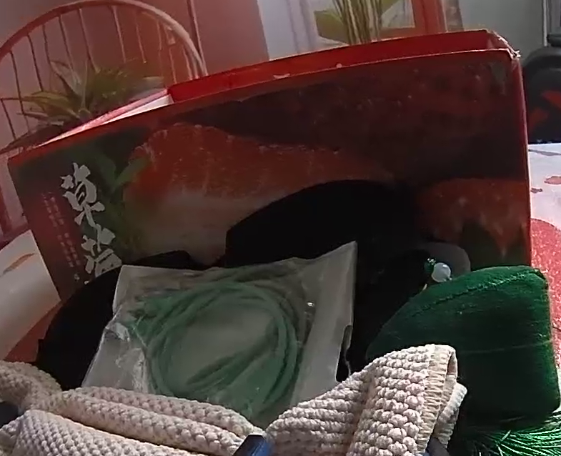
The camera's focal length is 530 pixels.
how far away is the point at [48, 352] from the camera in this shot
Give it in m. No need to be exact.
0.29 m
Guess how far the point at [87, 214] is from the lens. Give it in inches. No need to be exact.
12 in
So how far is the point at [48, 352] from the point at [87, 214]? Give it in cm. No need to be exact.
9 cm
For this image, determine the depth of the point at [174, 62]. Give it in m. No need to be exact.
0.88 m
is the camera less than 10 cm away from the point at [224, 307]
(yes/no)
no
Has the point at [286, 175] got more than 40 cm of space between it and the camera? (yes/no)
no
